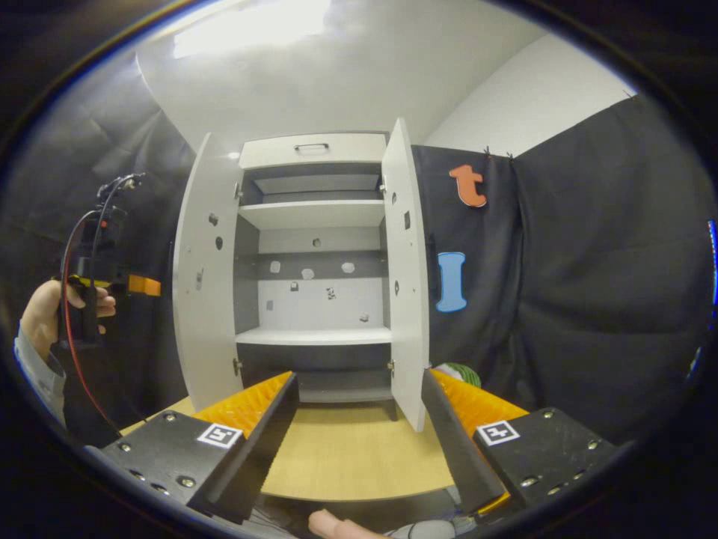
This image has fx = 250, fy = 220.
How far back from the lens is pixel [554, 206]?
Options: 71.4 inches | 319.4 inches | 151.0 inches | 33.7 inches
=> 33.7 inches
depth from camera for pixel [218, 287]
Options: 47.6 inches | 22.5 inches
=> 22.5 inches
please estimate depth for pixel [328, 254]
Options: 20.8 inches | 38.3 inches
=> 38.3 inches
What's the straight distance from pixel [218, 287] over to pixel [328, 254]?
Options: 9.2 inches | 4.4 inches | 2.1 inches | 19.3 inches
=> 19.3 inches
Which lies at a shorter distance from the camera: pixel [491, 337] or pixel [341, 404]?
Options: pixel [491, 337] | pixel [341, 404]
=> pixel [341, 404]
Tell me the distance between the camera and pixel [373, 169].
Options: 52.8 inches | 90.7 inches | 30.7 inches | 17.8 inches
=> 30.7 inches
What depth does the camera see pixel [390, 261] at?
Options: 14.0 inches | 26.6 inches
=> 26.6 inches
